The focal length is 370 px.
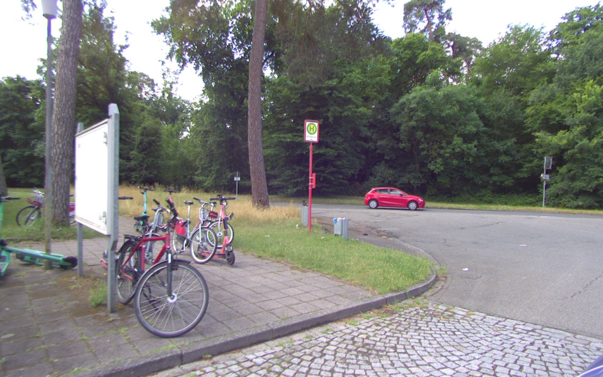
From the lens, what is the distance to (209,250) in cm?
692

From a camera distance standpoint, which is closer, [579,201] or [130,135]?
[579,201]

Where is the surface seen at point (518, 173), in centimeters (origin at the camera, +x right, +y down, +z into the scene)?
(2166, -140, 3817)

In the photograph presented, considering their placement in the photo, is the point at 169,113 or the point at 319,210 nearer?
the point at 319,210

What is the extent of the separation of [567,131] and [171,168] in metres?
39.0

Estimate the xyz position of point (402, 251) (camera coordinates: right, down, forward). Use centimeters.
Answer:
(232, 140, 871)

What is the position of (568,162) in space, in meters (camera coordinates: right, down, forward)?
(23.80, -2.19, 34.26)

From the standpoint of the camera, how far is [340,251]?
8.05 meters

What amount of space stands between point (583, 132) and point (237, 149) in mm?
31316

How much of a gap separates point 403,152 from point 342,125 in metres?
13.2

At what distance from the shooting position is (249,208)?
17311 mm

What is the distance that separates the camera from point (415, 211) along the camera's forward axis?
22980 millimetres

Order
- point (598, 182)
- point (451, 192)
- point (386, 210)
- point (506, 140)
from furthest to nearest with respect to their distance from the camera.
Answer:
point (451, 192), point (506, 140), point (598, 182), point (386, 210)

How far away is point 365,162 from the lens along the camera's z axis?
144ft

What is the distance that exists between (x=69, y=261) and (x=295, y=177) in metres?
28.7

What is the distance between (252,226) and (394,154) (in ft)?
96.7

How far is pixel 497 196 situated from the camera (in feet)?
128

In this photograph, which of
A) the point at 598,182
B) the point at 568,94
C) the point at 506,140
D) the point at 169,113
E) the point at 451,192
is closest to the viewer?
the point at 598,182

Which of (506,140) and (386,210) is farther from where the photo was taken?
(506,140)

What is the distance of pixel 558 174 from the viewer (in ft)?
113

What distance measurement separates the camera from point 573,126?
31521 millimetres

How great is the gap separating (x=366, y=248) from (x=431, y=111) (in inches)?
1111

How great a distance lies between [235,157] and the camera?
39288mm
